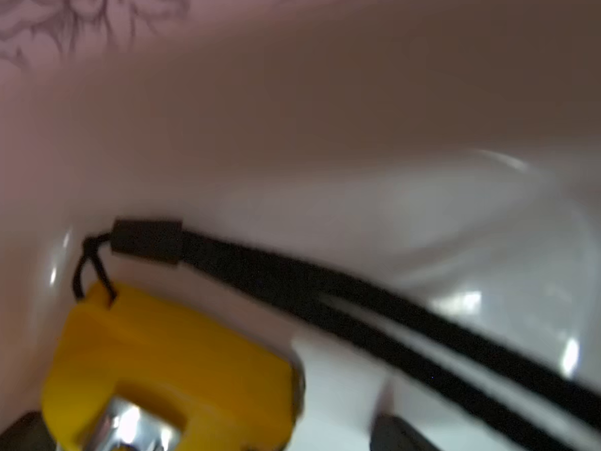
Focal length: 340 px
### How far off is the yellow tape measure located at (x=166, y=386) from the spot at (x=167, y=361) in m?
Just about 0.005 metres.

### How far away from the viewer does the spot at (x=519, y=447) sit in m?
The depth is 0.104 metres.

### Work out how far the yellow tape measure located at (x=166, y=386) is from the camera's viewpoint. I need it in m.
Its depth is about 0.067 metres.

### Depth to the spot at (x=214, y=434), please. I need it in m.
0.071 metres, roughly.

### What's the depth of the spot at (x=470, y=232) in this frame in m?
0.083 metres, roughly.

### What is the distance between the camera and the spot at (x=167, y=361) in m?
Around 0.068 metres.

